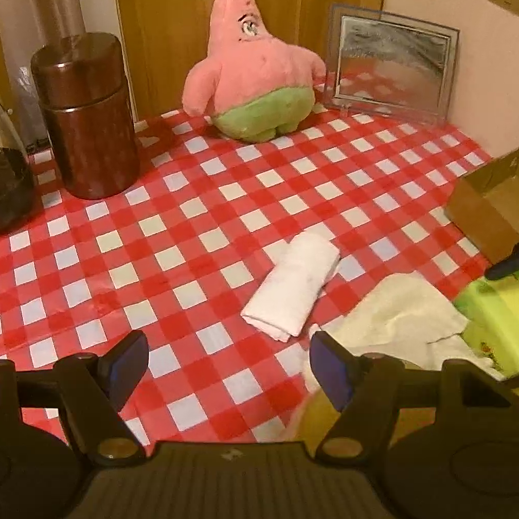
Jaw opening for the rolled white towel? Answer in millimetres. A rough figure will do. Just about 54 millimeters.
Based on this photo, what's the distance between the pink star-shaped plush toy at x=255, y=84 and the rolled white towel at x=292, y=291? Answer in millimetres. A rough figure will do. I'd say 274 millimeters.
